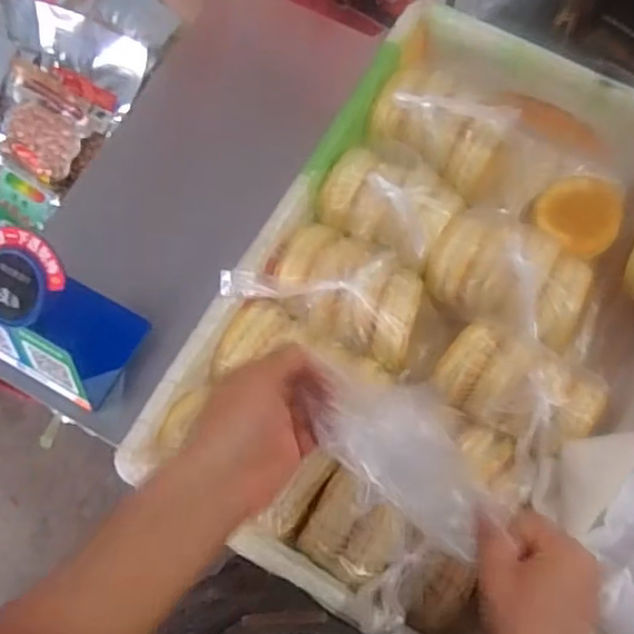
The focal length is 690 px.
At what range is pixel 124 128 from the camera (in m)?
0.940

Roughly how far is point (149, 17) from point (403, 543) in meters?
0.778

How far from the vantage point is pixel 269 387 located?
477 millimetres

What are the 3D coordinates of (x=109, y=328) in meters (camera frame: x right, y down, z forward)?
(-0.234, 0.014, 0.804)

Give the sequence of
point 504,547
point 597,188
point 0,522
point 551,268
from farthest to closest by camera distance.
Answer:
point 0,522 > point 597,188 > point 551,268 > point 504,547

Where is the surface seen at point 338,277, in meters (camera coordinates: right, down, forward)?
(0.022, -0.039, 0.693)

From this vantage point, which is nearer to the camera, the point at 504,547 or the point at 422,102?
the point at 504,547

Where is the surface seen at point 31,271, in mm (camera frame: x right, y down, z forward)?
(-276, -43, 696)

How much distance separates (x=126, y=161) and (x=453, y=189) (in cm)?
44.8

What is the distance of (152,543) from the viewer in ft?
1.324

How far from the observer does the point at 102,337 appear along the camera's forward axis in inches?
31.39

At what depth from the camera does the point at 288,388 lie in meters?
0.518

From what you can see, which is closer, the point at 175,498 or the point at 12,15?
the point at 175,498

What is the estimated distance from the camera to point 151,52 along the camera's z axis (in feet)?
3.121

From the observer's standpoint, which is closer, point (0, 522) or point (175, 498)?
point (175, 498)

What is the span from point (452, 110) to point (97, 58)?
50.3 centimetres

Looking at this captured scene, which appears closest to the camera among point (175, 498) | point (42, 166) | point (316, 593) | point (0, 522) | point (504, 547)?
point (175, 498)

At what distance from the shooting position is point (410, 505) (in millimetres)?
474

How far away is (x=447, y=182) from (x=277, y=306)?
234 millimetres

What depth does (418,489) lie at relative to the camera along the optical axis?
475 mm

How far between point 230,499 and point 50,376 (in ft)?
1.385

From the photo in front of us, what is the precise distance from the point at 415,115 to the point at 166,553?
0.517m

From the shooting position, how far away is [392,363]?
2.257 ft
